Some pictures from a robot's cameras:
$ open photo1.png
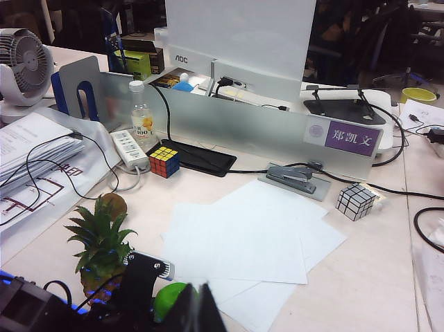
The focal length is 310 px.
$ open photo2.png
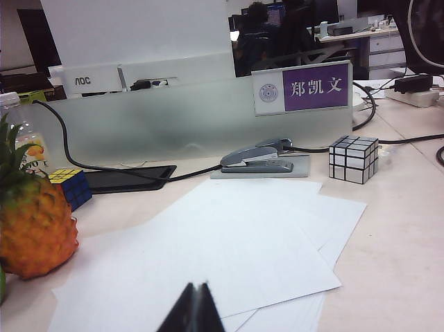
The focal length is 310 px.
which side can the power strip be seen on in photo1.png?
left
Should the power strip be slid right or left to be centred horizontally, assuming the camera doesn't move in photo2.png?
left
